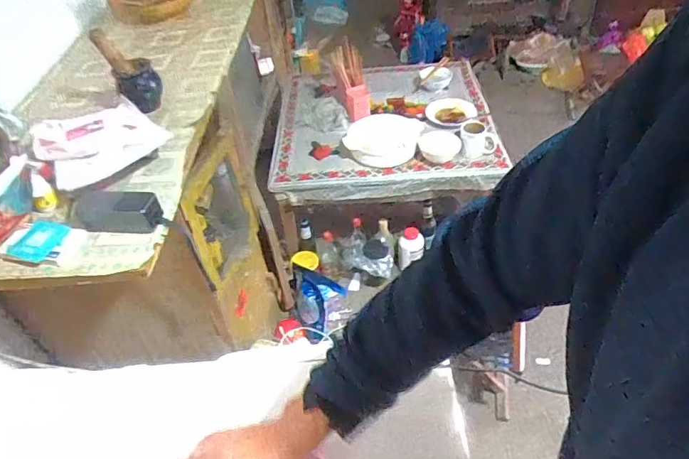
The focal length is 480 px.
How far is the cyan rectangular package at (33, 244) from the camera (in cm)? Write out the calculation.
Endpoints: (5, 255), (70, 228)
Actual size ≈ 11.7 cm
Size in pixels = √((70 - 5)² + (255 - 228)²) = 70 px
Distance from the camera = focal length · actual size / size in pixels = 480 · 11.7 / 70 = 80.2 cm
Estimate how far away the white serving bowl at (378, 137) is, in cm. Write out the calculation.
Endpoints: (341, 140), (418, 140)
Actual size ≈ 26.4 cm
Size in pixels = 418 - 341 = 77 px
Distance from the camera = focal length · actual size / size in pixels = 480 · 26.4 / 77 = 164.6 cm
